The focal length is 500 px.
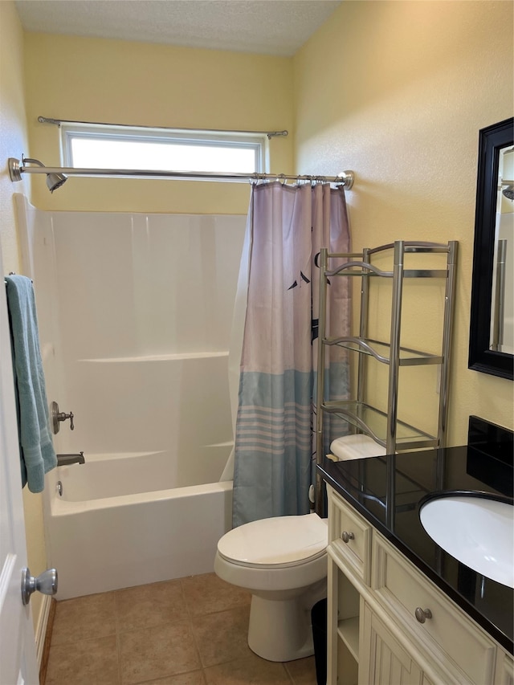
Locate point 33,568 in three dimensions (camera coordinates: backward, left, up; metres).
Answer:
(-1.93, 0.87, -0.87)

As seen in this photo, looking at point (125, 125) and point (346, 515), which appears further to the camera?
point (125, 125)

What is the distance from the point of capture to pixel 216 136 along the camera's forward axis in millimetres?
2959

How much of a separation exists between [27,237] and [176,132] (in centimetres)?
113

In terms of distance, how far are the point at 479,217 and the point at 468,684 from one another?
45.8 inches

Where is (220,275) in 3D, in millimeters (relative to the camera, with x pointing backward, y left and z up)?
(-3096, 227, 420)

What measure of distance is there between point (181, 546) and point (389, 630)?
56.9 inches

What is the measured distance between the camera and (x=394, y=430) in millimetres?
1687

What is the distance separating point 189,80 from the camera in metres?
2.80

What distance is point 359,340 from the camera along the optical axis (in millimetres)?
1865

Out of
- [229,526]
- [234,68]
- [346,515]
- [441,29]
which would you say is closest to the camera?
[346,515]

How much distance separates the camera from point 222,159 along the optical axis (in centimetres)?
304

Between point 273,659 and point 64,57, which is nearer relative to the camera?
point 273,659

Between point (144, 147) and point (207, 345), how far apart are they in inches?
48.5

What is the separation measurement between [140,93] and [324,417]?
6.63ft

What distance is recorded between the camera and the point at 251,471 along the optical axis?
7.64 feet

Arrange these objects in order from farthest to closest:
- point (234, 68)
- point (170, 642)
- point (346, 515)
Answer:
1. point (234, 68)
2. point (170, 642)
3. point (346, 515)

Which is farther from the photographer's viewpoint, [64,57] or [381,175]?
[64,57]

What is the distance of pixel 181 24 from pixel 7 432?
2369mm

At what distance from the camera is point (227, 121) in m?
2.90

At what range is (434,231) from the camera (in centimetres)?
170

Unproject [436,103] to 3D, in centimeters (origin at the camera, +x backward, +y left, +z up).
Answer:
(-166, -60, 79)

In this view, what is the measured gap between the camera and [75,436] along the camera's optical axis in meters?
2.87
